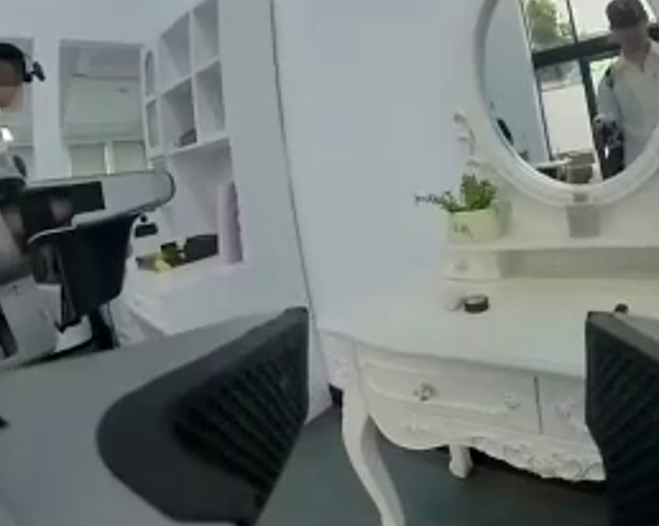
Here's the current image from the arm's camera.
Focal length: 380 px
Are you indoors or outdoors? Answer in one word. Indoors
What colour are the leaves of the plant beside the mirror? The leaves are green.
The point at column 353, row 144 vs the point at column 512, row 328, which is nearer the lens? The point at column 512, row 328 is closer.
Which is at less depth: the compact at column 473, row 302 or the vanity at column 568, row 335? The vanity is nearer.
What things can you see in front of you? I can see a dressing table with an oval mirror, a potted plant, a small round dark object, built-in shelves, part of some robotic equipment and a person reflected in the mirror.
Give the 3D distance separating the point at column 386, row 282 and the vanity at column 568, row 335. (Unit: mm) 854 mm or so.
